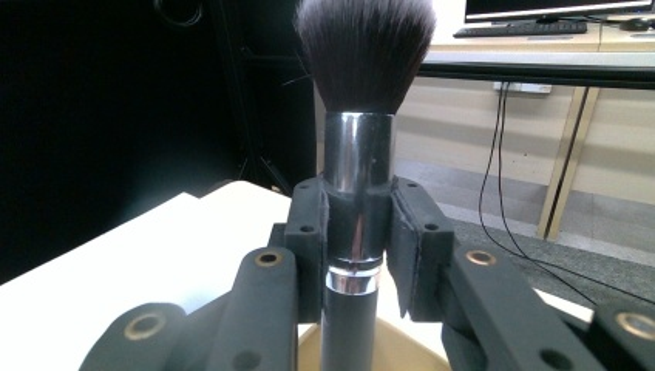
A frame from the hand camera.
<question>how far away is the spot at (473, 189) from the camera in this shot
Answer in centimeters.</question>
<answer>144.7 cm</answer>
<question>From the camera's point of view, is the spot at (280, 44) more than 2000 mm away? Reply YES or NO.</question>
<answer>NO</answer>
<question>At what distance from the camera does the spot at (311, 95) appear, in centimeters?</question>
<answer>122.2 cm</answer>
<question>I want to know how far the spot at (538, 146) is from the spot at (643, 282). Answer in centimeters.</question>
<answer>56.7 cm</answer>
